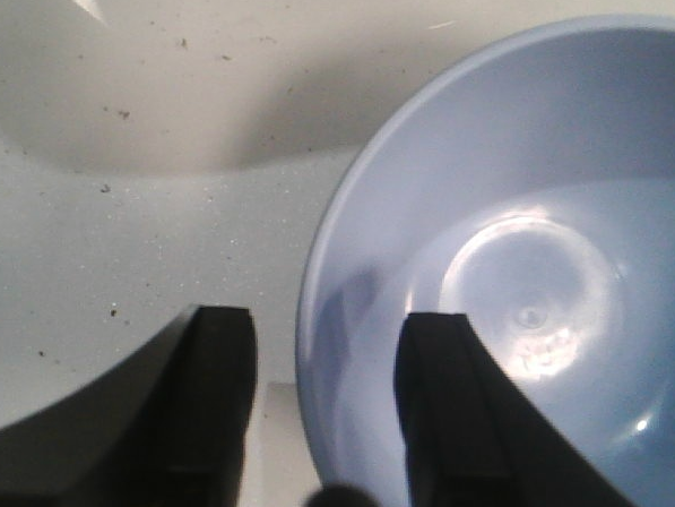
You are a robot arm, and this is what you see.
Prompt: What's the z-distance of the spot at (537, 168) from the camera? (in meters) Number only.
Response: 0.156

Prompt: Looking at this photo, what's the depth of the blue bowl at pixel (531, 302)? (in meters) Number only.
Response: 0.168

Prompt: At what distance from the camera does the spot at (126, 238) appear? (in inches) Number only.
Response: 6.5

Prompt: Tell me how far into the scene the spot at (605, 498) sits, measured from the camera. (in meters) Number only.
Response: 0.070

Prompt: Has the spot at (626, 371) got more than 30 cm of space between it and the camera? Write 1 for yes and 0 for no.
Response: 0

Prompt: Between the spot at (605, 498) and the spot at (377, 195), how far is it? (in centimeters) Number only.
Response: 7.6

